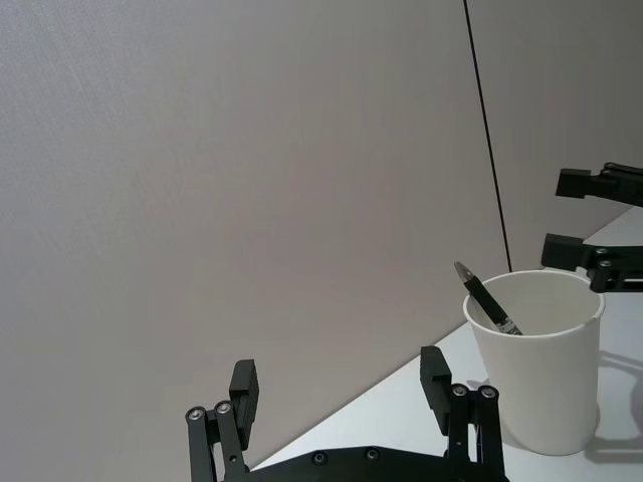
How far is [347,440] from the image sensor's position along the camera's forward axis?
353 millimetres

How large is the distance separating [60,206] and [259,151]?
14.8 centimetres

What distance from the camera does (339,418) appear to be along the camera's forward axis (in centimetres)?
38.3

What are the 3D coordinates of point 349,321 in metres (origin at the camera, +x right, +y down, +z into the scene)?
(0.026, 0.085, 0.391)

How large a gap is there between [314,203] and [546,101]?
0.351m

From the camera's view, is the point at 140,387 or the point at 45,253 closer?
the point at 45,253

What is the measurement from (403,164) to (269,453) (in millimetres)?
305

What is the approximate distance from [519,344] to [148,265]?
264mm

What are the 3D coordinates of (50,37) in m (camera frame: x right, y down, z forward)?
(-0.175, -0.127, 0.253)

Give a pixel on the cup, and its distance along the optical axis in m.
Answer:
(539, 368), 0.252 m

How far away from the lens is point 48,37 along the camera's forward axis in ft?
0.828

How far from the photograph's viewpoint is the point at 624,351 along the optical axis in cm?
35.5

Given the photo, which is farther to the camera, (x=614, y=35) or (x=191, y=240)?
(x=614, y=35)

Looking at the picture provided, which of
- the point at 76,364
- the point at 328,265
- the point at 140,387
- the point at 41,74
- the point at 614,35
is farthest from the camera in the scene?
the point at 614,35

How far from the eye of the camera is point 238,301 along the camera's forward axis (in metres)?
0.334

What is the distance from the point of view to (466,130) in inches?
17.20

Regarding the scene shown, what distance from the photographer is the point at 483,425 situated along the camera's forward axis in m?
0.141

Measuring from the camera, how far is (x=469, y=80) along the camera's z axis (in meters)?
0.431
